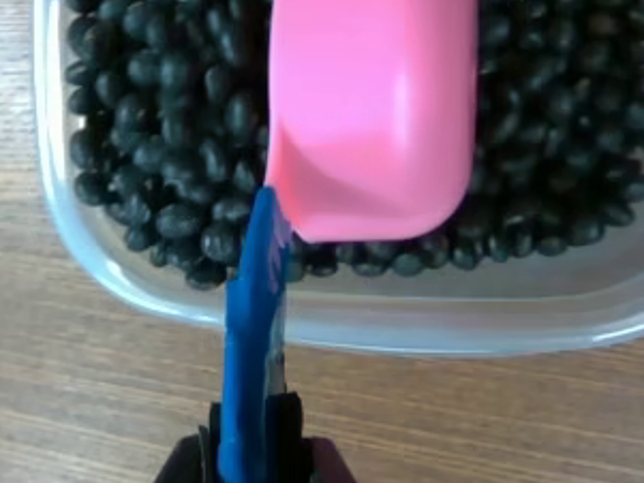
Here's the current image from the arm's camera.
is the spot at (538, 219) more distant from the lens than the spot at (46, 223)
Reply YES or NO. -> NO
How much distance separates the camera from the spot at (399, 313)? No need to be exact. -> 161 mm
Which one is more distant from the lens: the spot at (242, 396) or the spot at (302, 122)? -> the spot at (302, 122)
